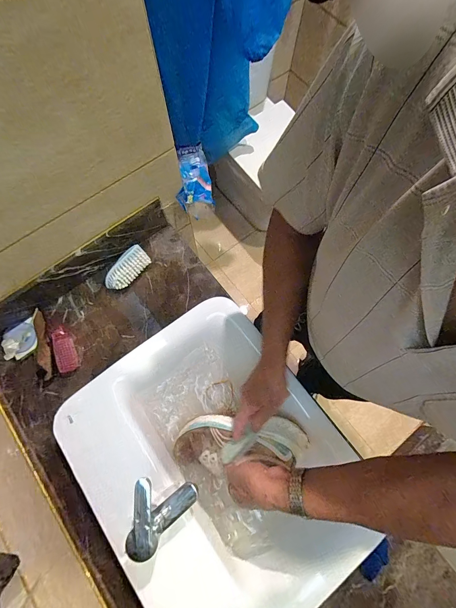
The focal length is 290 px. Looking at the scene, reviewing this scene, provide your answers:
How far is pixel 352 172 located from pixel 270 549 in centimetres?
67.9

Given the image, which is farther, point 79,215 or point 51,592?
point 79,215

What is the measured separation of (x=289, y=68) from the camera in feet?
5.047

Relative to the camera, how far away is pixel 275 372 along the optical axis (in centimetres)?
48.7

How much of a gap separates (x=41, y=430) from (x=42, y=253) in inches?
14.92

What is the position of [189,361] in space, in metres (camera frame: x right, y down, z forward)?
(-0.089, 0.131, 0.664)

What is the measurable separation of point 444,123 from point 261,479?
47.0cm

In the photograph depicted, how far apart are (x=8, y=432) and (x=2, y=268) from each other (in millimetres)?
321

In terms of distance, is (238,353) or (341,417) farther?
(341,417)

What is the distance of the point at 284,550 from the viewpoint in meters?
0.568

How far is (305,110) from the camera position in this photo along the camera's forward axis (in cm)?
28.4

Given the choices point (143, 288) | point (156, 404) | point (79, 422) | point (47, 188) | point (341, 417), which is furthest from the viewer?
point (341, 417)

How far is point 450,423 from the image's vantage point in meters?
0.284

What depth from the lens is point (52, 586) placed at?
460 millimetres

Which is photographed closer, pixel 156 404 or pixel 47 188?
pixel 47 188

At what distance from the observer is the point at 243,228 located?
5.106 ft

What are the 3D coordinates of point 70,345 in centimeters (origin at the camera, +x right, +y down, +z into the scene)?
(-39.0, 10.3, 71.3)

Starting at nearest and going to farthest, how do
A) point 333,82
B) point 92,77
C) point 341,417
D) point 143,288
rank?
point 333,82
point 92,77
point 143,288
point 341,417

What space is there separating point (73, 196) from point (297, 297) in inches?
18.30

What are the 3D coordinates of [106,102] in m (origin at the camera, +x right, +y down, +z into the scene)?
(-0.204, -0.339, 0.480)

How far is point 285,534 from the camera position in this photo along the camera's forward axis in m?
0.581

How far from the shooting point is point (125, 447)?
0.615 meters

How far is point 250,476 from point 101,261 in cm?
60.1
